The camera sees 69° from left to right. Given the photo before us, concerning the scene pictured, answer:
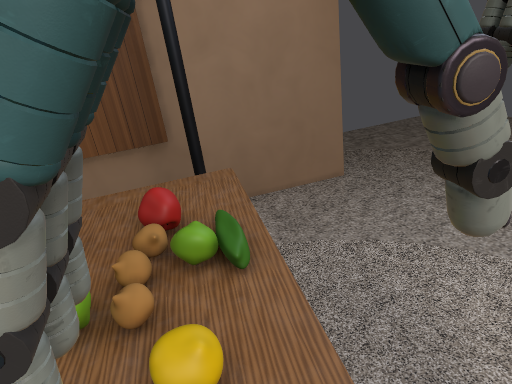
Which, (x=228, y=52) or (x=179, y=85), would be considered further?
(x=228, y=52)

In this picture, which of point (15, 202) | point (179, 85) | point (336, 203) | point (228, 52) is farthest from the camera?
point (336, 203)

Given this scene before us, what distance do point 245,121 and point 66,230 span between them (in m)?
2.64

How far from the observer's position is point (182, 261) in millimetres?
928

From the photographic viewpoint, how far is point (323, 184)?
3035 mm

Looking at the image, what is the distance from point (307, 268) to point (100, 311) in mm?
1451

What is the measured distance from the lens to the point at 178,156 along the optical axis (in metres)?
2.72

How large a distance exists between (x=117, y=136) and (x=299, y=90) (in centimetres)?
133.5

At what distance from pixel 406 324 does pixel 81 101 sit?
1.82 metres

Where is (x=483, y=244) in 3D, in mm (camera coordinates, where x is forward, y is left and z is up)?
(2081, -1275, -294)

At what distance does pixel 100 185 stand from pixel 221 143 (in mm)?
919

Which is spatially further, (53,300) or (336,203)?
(336,203)

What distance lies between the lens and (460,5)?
146 millimetres

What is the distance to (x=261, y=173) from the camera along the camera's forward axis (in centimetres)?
294.2

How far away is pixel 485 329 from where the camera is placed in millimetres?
1577

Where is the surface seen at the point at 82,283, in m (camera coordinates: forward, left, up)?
(0.204, 0.095, -0.050)

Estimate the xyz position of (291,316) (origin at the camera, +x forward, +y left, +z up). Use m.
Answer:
(0.715, -0.068, -0.240)

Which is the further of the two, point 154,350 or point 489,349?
point 489,349

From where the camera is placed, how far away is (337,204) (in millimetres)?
2708

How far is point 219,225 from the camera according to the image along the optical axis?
3.156 feet

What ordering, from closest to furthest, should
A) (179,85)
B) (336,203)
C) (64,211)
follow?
(64,211), (179,85), (336,203)

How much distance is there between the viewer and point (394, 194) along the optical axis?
107.40 inches

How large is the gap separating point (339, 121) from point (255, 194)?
88.2cm
